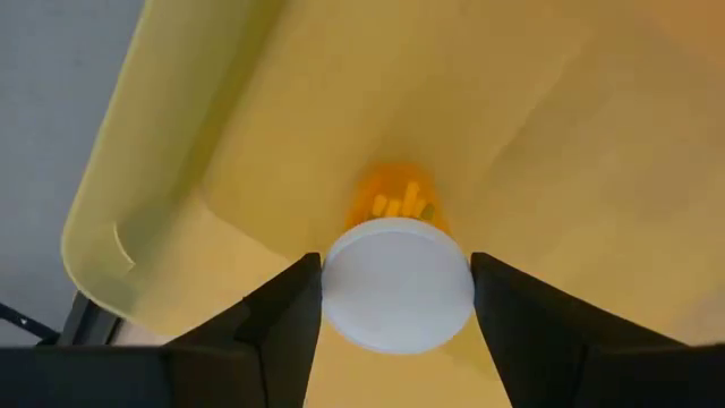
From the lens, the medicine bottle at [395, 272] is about 10 centimeters away.
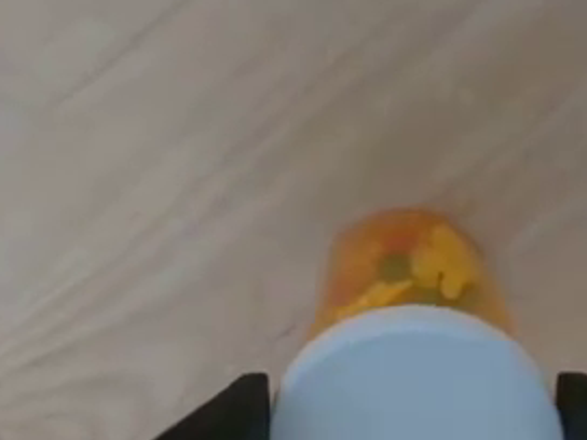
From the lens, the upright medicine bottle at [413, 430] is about 10 centimeters away.
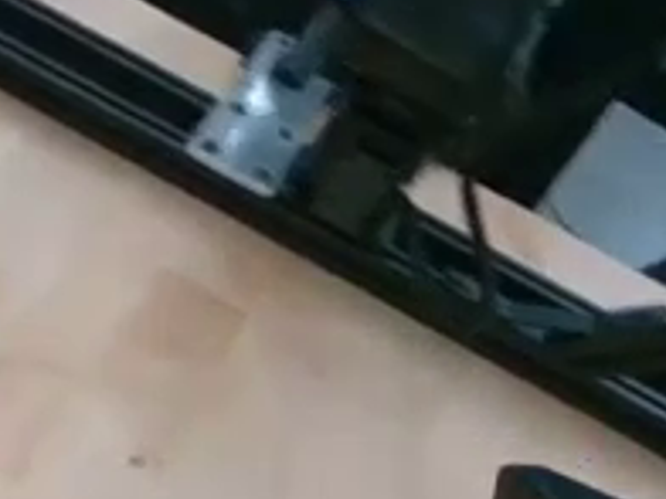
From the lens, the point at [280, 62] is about 68 centimeters away.
